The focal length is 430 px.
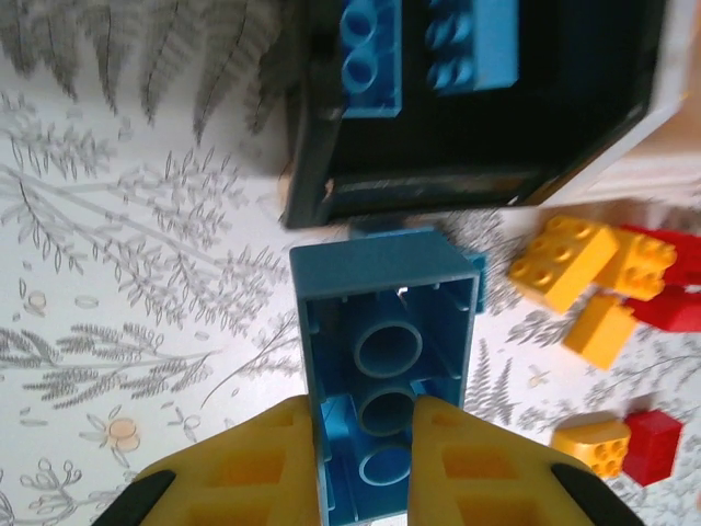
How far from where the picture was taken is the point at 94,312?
6.80 inches

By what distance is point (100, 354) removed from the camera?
178 millimetres

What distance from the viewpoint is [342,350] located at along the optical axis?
0.086 metres

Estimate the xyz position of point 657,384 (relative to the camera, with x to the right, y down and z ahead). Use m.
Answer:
(0.234, 0.093, 0.325)

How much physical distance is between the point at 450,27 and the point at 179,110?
4.41 inches

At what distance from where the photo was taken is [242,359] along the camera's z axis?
20.1 centimetres

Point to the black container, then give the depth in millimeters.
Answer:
[438,187], 165 millimeters

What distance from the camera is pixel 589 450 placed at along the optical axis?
28.6 centimetres

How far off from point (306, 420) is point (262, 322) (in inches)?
4.82

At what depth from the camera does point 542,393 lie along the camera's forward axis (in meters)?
0.281

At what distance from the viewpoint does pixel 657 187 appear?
21.9 cm

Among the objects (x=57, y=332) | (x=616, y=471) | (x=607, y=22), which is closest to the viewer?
(x=607, y=22)

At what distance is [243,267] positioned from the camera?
18.9 centimetres

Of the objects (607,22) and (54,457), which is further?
(54,457)

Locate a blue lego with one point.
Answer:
(385, 329)

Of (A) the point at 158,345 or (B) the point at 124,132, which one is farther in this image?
(A) the point at 158,345

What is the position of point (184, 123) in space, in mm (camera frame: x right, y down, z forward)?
(-66, -55, 166)

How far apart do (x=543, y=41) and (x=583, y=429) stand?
10.21 inches

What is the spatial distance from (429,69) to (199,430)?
19.8 cm
